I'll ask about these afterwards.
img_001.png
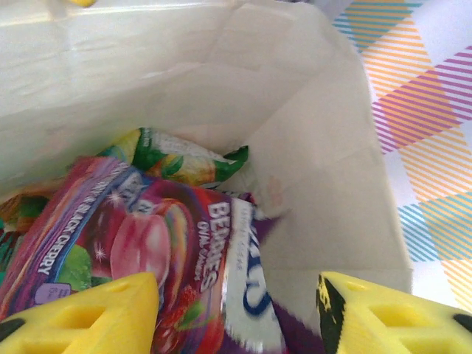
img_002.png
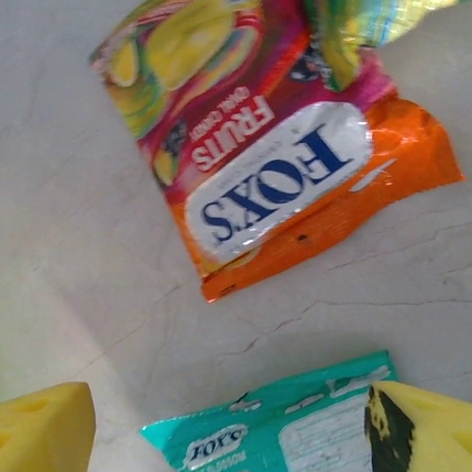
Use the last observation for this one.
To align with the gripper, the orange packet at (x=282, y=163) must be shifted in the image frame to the left.
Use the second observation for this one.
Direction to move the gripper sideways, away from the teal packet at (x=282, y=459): left.
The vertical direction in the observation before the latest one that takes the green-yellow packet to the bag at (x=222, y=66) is up.
